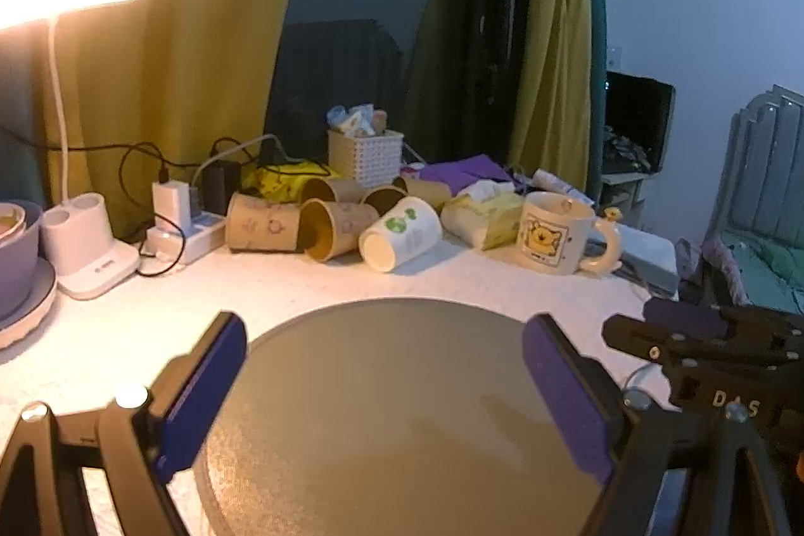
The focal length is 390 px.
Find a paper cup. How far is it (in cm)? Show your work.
Pixel: (410, 230)
Edge pixels: (369, 264), (433, 209)
Size in the image = √((433 - 369)² + (264 - 209)²) = 84 px
True size ≈ 10.1 cm
Distance = focal length · true size / size in the image = 390 · 10.1 / 84 = 46.9 cm
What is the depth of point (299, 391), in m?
0.254
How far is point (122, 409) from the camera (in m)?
0.064
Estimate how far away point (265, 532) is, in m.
0.146
